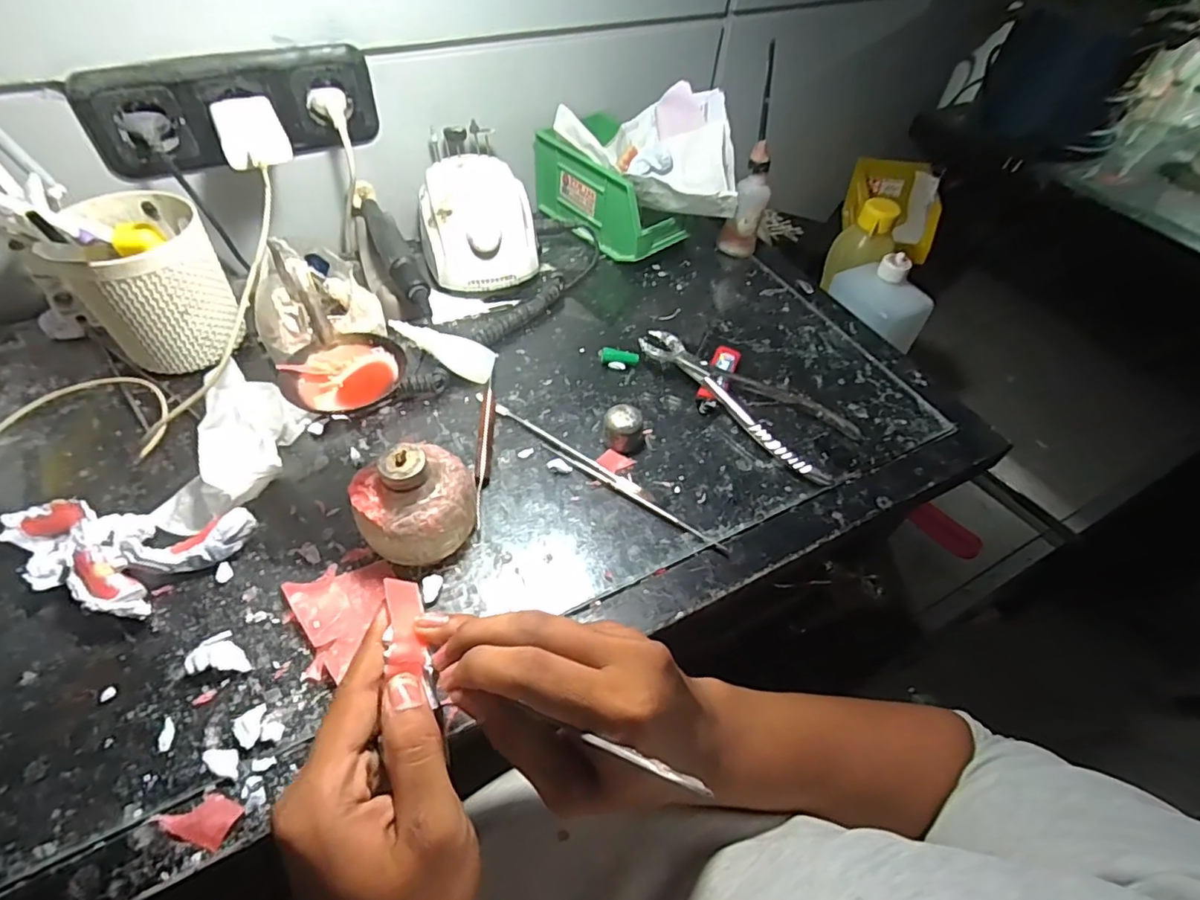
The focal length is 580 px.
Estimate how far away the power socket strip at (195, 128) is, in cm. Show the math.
Edge pixels: (83, 130), (372, 89)
Physical size across the line of sight: about 24.9 cm
Size in pixels = sqrt((372 - 83)^2 + (130 - 89)^2) = 292 px
Depth = focal length * physical size / size in pixels = 580 * 24.9 / 292 = 49.5 cm
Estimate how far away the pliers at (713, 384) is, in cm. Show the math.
Edge pixels: (654, 329), (851, 437)
Physical size across the line of sight: about 19.2 cm
Size in pixels = sqrt((851 - 654)^2 + (437 - 329)^2) = 225 px
Depth = focal length * physical size / size in pixels = 580 * 19.2 / 225 = 49.5 cm
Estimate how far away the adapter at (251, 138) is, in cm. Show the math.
Edge pixels: (238, 97), (262, 168)
Physical size across the line of sight: about 6.1 cm
Size in pixels = sqrt((262 - 238)^2 + (168 - 97)^2) = 75 px
Depth = focal length * physical size / size in pixels = 580 * 6.1 / 75 = 47.2 cm
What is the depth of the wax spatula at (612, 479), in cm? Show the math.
Edge pixels: (495, 411), (724, 546)
Physical size across the line of sight: about 20.2 cm
Size in pixels = sqrt((724 - 495)^2 + (546 - 411)^2) = 266 px
Depth = focal length * physical size / size in pixels = 580 * 20.2 / 266 = 44.0 cm
